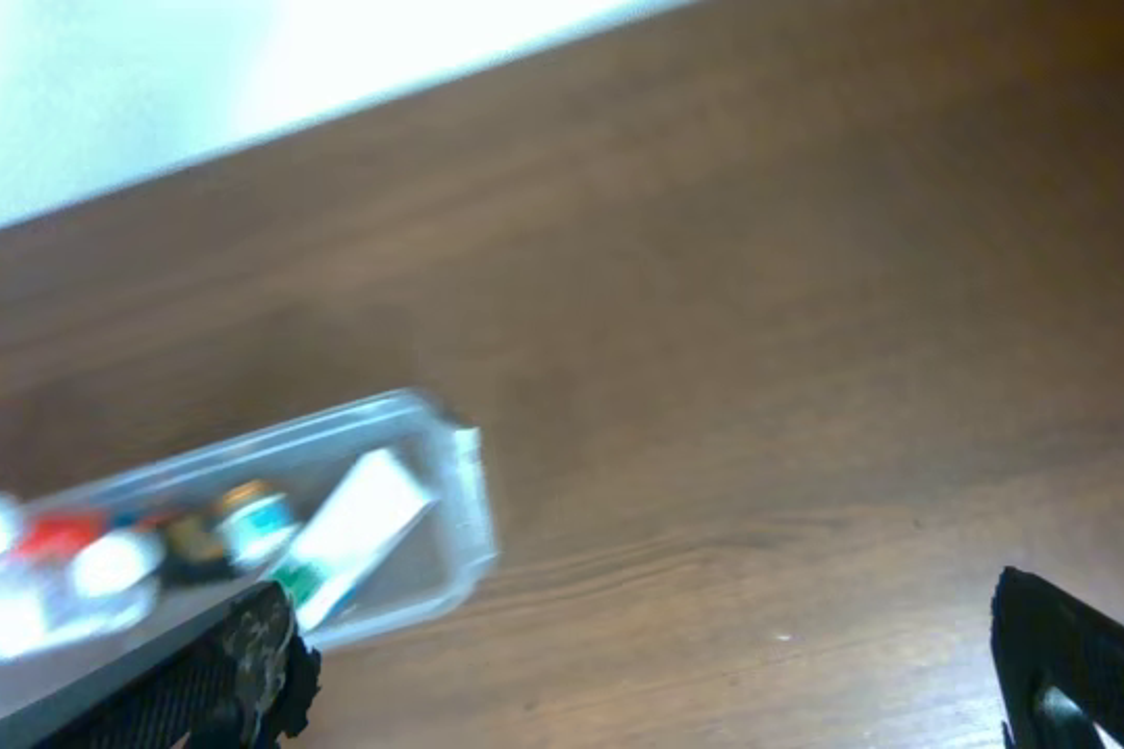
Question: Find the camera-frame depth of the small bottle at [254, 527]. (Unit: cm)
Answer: I'd estimate 46.7 centimeters.

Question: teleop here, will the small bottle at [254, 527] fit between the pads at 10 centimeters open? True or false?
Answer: True

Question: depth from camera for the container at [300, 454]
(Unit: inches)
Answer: Somewhere near 18.7 inches.

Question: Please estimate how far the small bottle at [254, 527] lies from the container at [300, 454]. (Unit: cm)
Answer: approx 5.8 centimeters

